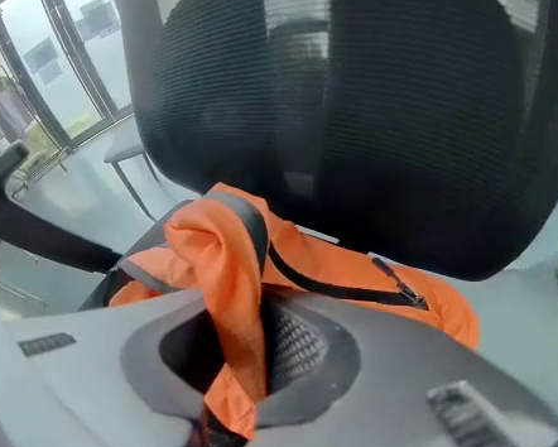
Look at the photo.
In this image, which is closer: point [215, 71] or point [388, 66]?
Point [388, 66], it seems.
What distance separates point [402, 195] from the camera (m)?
The camera is 0.158 metres from point [402, 195].
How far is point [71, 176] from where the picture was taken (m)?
That's 1.252 metres.
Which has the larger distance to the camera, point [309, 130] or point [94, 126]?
Farther: point [94, 126]
